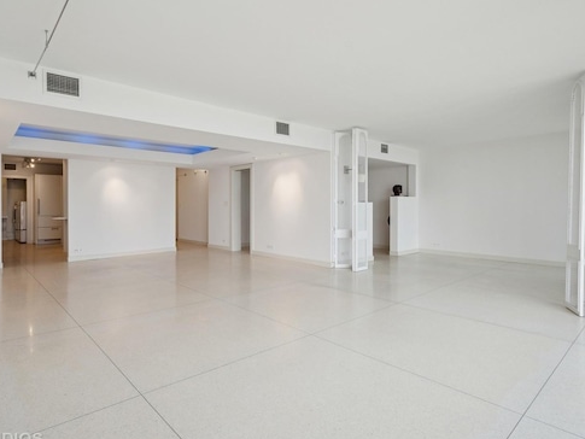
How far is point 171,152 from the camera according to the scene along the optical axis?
9497 millimetres

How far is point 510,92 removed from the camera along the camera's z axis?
17.5 feet

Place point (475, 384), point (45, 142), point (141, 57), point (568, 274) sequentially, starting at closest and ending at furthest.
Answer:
1. point (475, 384)
2. point (141, 57)
3. point (568, 274)
4. point (45, 142)

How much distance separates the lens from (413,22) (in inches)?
125

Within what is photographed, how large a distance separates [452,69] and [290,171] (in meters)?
4.99

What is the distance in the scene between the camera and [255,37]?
10.8 feet

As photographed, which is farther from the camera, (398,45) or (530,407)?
(398,45)

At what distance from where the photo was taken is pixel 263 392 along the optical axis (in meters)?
2.55

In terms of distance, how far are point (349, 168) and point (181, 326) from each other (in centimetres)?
540

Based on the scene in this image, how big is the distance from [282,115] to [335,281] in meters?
3.28

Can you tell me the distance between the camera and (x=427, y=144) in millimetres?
9596

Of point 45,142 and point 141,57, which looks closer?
point 141,57

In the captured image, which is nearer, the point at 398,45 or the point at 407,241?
the point at 398,45

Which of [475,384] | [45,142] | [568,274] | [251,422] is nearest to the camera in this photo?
[251,422]

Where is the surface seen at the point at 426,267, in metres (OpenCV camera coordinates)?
(3.06, 1.09, 8.30)

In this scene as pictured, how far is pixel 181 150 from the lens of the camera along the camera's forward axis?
9.59 m

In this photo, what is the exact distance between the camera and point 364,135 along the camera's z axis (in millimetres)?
7759

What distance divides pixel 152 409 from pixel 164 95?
4.14 metres

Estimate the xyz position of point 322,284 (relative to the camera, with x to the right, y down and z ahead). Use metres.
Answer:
(0.51, 1.16, 6.30)

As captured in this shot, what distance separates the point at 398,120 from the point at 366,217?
2270mm

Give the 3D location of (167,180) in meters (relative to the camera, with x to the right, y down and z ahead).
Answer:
(-3.95, -1.23, 10.17)

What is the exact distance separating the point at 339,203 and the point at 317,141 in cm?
153

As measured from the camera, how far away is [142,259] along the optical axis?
28.5ft
